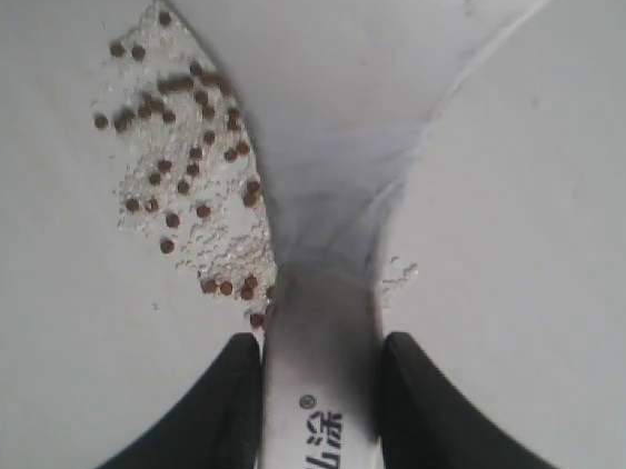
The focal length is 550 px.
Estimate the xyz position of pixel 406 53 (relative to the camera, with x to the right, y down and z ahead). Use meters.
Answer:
(0.016, -0.031, 0.095)

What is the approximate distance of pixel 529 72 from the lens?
11.70 inches

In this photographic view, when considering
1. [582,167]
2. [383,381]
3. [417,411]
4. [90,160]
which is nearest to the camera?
[417,411]

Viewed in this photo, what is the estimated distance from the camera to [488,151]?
302 millimetres

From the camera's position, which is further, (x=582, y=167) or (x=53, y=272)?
(x=53, y=272)

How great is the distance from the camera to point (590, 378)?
0.297m

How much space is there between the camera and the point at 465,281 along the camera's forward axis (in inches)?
12.05

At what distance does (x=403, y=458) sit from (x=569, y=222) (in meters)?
0.242

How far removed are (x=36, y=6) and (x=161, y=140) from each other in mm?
118

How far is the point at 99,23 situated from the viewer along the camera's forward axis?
13.17 inches

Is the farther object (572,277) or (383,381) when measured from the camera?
(572,277)

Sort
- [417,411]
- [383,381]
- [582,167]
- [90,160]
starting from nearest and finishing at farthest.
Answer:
1. [417,411]
2. [383,381]
3. [582,167]
4. [90,160]

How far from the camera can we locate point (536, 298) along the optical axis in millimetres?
300

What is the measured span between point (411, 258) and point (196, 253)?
0.127 meters

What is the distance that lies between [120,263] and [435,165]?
197 millimetres

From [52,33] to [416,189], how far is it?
242 millimetres

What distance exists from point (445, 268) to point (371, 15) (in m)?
0.231

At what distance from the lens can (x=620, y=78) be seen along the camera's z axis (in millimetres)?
291

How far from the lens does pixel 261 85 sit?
95mm

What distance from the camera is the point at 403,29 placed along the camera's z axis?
0.093 metres

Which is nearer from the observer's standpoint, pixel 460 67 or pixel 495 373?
pixel 460 67

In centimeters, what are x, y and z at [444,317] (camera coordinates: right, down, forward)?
(7.4, 4.6, 30.8)

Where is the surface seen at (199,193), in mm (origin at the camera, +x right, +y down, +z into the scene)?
(-67, -24, 325)
